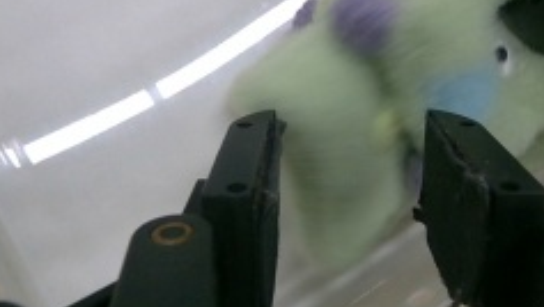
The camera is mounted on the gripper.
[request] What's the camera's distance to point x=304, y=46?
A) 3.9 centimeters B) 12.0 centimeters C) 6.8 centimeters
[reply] B
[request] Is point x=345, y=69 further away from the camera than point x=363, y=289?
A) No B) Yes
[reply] A
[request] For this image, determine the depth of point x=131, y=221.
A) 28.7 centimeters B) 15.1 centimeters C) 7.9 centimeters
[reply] B
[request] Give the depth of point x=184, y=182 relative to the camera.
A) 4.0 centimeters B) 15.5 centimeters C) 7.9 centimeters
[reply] B
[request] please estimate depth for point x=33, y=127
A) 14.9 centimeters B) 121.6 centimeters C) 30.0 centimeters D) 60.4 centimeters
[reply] A
